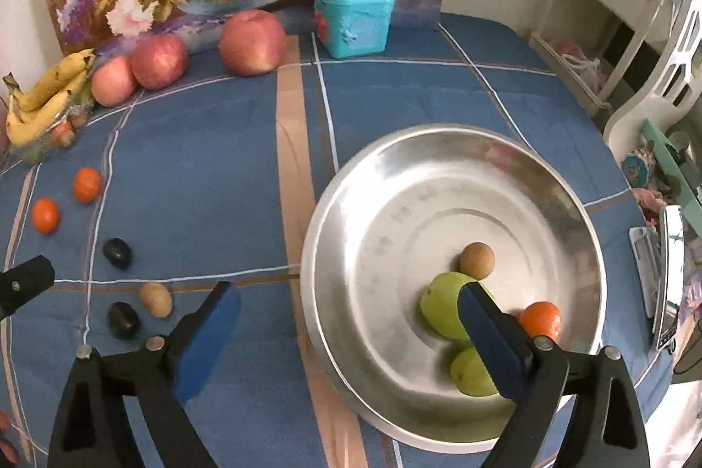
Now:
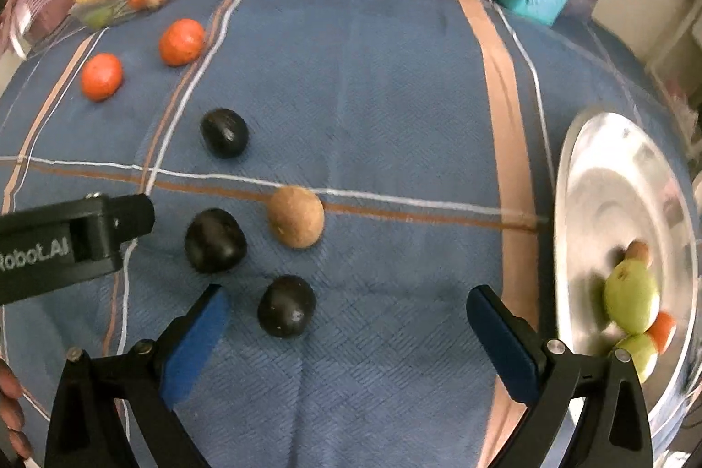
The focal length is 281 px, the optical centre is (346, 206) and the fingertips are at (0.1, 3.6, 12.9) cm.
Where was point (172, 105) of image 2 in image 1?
[91, 233]
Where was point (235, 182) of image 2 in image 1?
[129, 283]
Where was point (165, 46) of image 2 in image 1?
[77, 191]
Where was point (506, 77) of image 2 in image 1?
[297, 144]
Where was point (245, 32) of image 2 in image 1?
[123, 167]
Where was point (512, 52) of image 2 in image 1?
[311, 114]
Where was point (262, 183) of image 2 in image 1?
[140, 281]
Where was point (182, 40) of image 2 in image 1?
[86, 186]
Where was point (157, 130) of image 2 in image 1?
[86, 254]
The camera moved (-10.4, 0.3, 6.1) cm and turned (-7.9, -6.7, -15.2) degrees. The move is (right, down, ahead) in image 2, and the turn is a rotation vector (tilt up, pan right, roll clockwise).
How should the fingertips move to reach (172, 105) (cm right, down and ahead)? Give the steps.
Same point in image 1: (91, 233)
Lens distortion: too large to triangulate
Estimated depth ≈ 14.7 cm
Right of the camera ≈ -11.2 cm
Down from the camera ≈ -6.5 cm
Offset = (right, down, depth) − fingertips = (-11.2, -6.5, 14.7) − (0.1, 3.6, 12.9) = (-11.3, -10.1, 1.8) cm
Between the fingers? no
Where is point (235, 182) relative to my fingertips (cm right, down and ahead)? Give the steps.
Same point in image 1: (129, 283)
Lens distortion: too large to triangulate
Estimated depth ≈ 13.0 cm
Right of the camera ≈ -5.4 cm
Down from the camera ≈ -1.1 cm
Offset = (right, down, depth) − fingertips = (-5.4, -1.1, 13.0) − (0.1, 3.6, 12.9) = (-5.5, -4.7, 0.1) cm
Between the fingers? no
